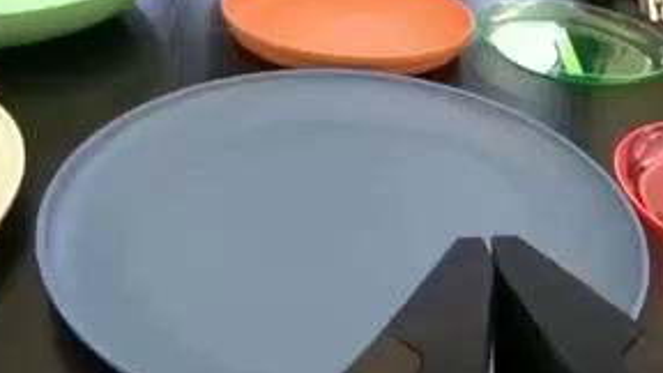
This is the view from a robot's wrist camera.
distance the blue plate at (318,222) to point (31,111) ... 0.192 meters
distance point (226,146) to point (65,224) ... 0.098 meters
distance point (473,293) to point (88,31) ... 0.498 meters
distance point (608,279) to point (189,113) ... 0.238 meters
